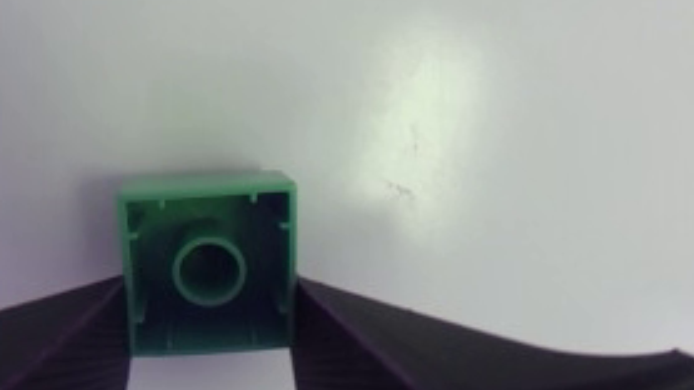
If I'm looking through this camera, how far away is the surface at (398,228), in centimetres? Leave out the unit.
13.5

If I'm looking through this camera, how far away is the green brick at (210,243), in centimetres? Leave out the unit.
10.1

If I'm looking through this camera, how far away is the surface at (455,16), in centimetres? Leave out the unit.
13.1

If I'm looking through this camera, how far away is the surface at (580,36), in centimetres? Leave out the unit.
14.1

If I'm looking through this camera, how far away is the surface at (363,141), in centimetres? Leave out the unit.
13.0

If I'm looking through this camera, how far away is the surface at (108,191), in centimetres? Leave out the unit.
11.7

